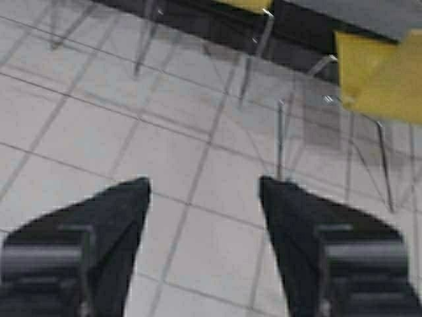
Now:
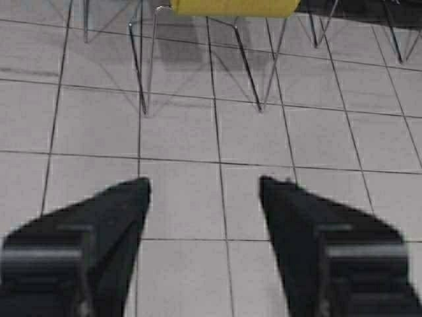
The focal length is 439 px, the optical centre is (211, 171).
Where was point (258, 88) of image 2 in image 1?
[393, 189]
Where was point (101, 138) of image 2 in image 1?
[235, 202]
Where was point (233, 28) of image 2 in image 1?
[377, 125]
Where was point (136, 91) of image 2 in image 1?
[274, 164]
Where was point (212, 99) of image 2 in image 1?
[345, 189]
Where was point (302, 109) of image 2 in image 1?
out of view
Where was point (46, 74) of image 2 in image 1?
[199, 130]
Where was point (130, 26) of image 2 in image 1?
[281, 103]
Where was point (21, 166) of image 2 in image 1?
[160, 210]
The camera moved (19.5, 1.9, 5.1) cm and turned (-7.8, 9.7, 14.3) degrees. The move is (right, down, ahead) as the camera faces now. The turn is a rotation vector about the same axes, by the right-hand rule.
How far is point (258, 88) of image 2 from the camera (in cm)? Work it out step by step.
Same point in image 1: (393, 189)
Lens distortion: small
Corrected for the turn = (393, 189) rotated by (7.8, -9.7, -14.3) degrees = (304, 96)
Parallax in x = 304 − 258 = 46 px
Pixels from centre = 304 − 211 = 93 px
Depth = (focal length × move right − pixels from centre × move ahead) / parallax = (439 × 19.5 − 93 × 5.1) / 46 = (8560.5 − 474.3) / 46 = 8086.2 / 46 = 175.8 cm
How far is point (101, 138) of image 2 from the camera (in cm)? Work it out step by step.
Same point in image 1: (235, 202)
Lens distortion: small
Corrected for the turn = (235, 202) rotated by (7.8, -9.7, -14.3) degrees = (161, 145)
Parallax in x = 161 − 101 = 60 px
Pixels from centre = 161 − 211 = -50 px
Depth = (focal length × move right − pixels from centre × move ahead) / parallax = (439 × 19.5 − (-50) × 5.1) / 60 = (8560.5 − (-255)) / 60 = 8815.5 / 60 = 146.9 cm
